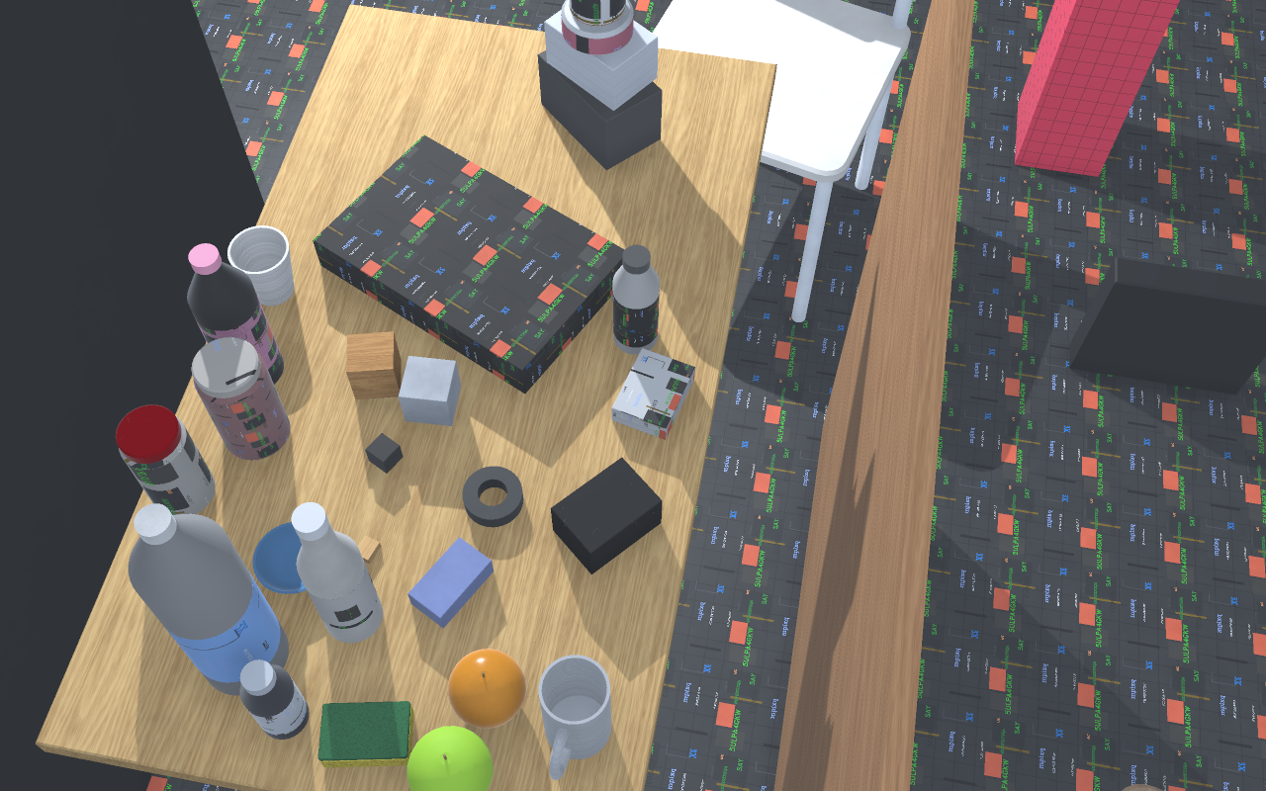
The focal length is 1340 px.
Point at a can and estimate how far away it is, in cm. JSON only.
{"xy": [596, 35], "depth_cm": 154.4}
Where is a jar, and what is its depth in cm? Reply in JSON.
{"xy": [240, 397], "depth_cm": 136.3}
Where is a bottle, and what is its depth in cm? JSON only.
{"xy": [335, 576], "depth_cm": 123.7}
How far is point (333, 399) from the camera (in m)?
1.511
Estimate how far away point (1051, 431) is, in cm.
256.9
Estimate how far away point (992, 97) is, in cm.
301.7
